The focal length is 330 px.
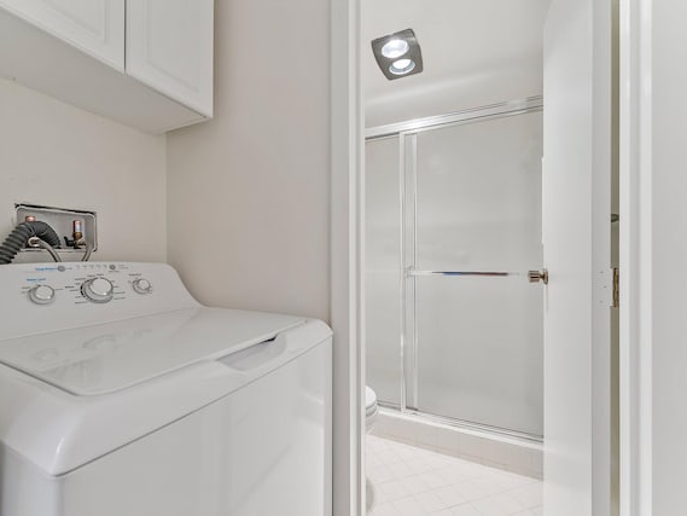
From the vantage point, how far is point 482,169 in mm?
2069

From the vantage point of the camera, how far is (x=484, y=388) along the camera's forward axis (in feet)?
6.65

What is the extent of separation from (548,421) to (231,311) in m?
1.16

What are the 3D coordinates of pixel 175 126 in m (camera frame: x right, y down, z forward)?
(-0.58, -0.45, 1.11)

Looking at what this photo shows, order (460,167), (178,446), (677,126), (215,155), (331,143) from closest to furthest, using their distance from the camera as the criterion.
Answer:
(178,446), (677,126), (331,143), (215,155), (460,167)

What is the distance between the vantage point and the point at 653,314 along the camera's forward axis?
66 cm

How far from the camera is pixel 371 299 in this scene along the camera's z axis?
7.73 feet

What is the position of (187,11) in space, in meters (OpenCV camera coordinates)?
(-0.46, -0.73, 0.97)

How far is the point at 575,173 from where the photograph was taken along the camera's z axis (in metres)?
0.92

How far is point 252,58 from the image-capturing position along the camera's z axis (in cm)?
107

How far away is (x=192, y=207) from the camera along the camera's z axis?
117 centimetres

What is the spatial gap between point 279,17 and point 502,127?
4.90ft

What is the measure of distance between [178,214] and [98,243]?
271 millimetres

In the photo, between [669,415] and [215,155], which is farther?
[215,155]

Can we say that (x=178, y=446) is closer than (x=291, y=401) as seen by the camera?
Yes

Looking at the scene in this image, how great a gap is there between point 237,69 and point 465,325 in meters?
1.82

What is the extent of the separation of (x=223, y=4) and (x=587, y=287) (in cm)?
138

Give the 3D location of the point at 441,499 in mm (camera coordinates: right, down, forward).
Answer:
(431, 1077, 1519)

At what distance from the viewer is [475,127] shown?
81.9 inches

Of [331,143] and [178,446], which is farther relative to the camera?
[331,143]

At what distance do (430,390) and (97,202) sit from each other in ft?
6.63

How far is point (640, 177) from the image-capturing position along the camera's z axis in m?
0.68

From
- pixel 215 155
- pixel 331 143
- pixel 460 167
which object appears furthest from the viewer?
pixel 460 167
